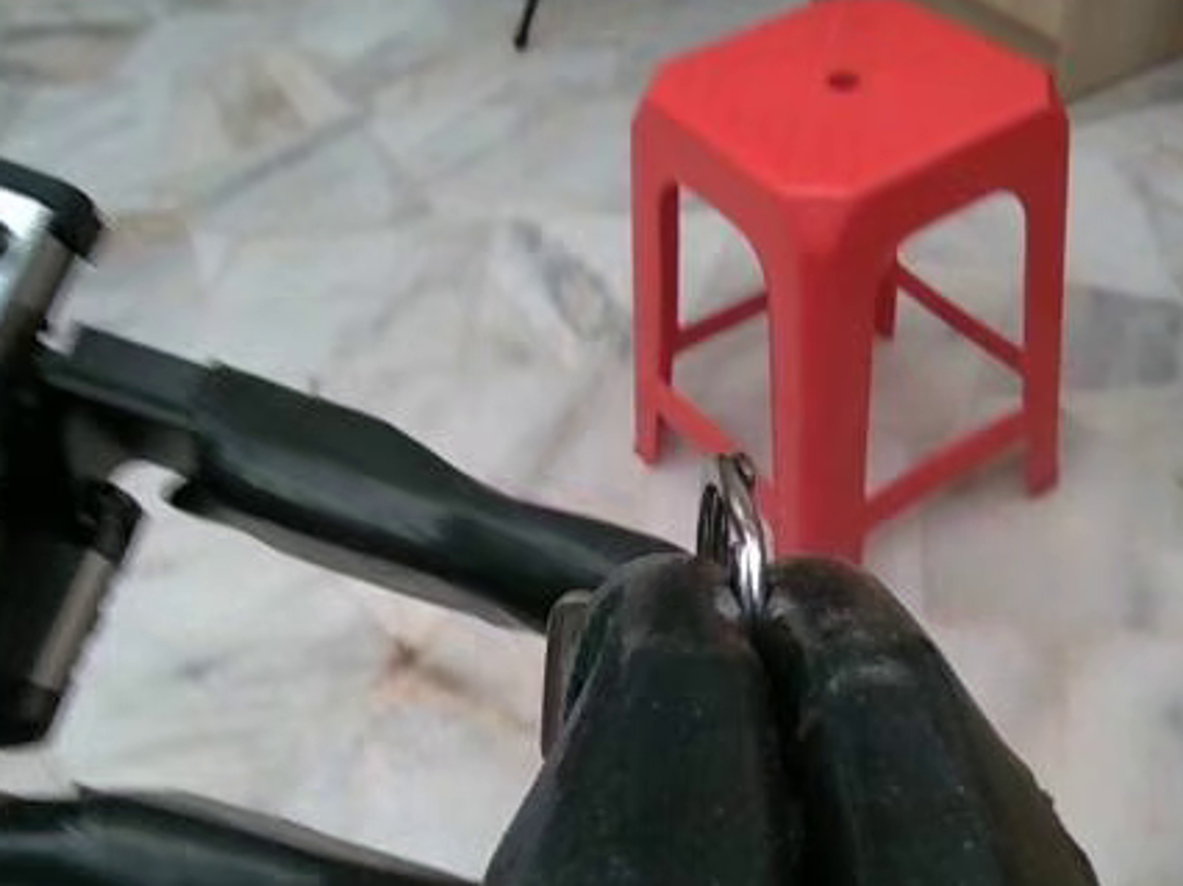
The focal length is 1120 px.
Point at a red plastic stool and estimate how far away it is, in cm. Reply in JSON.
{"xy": [859, 118], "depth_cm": 82.5}
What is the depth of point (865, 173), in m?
0.782
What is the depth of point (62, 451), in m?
0.133
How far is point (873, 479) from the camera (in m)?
1.124
